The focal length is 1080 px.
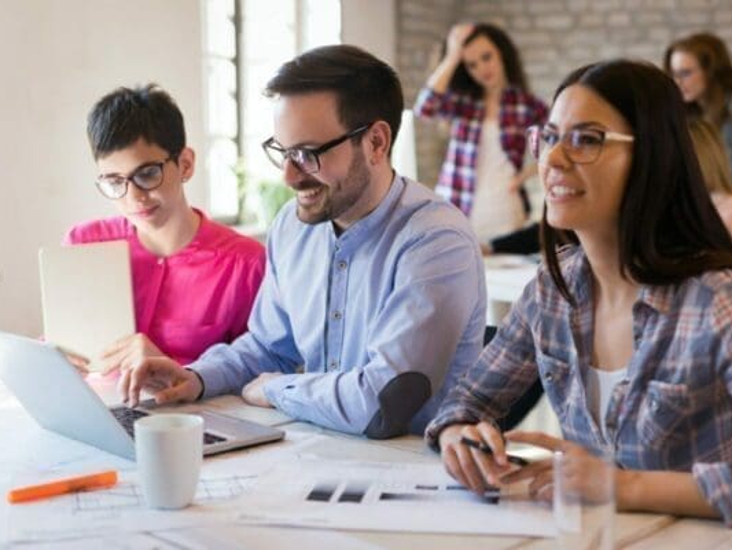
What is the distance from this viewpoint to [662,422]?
1.44m

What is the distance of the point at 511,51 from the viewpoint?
467 cm

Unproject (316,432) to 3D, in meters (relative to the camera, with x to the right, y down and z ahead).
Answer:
(-0.08, 0.25, 1.73)

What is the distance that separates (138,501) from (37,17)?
111 inches

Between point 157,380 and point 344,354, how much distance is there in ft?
1.13

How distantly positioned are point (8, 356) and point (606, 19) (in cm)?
501

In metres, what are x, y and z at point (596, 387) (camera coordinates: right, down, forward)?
(0.33, 0.16, 1.55)

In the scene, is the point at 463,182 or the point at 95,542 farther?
the point at 463,182

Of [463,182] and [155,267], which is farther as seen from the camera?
[463,182]

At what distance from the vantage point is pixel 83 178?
402cm

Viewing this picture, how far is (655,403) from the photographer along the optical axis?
1439 millimetres

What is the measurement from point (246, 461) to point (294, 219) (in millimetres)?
718

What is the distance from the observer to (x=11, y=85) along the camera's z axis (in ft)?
12.1

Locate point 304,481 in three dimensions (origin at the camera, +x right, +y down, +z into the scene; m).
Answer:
(-0.08, 0.28, 1.46)

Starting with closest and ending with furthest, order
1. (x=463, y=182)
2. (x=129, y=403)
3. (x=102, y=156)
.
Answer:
(x=129, y=403), (x=102, y=156), (x=463, y=182)

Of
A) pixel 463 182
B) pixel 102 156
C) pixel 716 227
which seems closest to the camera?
pixel 716 227

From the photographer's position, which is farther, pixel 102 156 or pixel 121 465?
pixel 102 156

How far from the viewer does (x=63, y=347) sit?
2072mm

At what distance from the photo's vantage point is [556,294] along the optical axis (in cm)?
162

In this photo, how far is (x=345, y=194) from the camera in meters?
1.97

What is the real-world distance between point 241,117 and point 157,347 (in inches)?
123

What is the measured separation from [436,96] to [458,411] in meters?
3.32

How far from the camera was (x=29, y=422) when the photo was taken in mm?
1797
